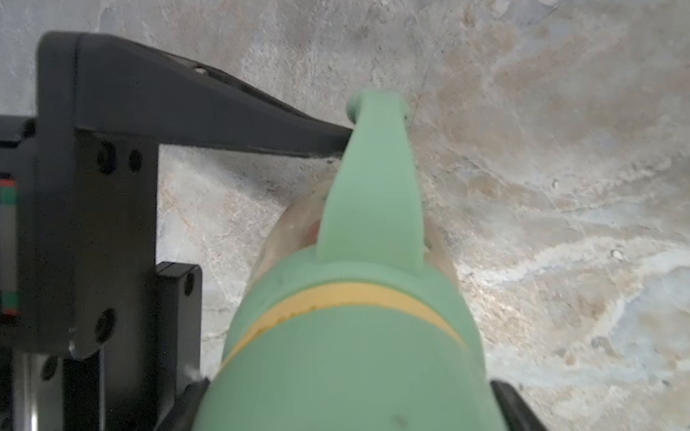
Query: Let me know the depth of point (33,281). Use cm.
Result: 10.3 centimetres.
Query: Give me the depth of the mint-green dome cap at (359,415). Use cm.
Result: 6.2 centimetres.
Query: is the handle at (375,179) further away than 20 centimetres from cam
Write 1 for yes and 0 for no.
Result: 0
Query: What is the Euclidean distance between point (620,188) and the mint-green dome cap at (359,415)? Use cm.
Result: 14.2 centimetres.
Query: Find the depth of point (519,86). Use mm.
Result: 156 millimetres.
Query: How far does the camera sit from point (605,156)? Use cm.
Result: 15.4 centimetres.
